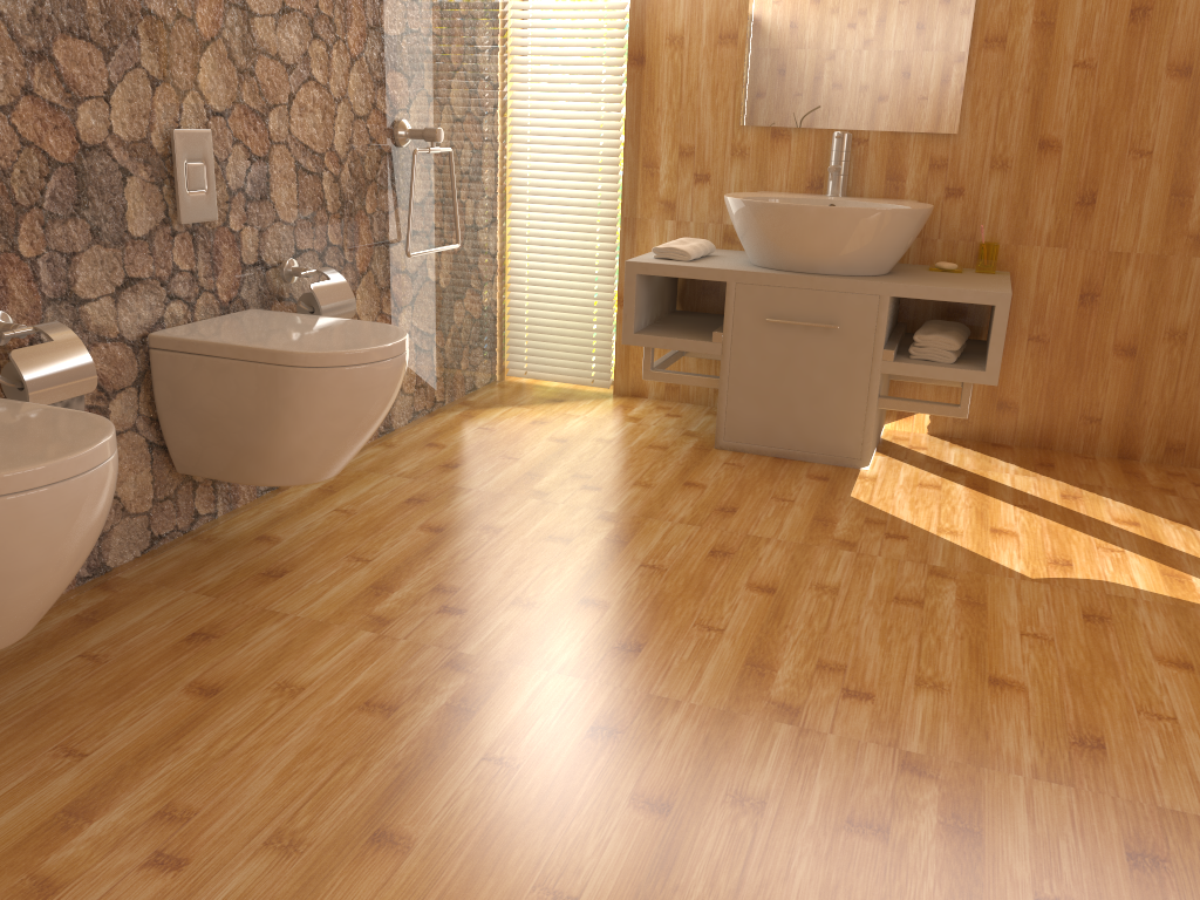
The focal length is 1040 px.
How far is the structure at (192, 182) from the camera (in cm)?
231.7
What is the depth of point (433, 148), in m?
3.071
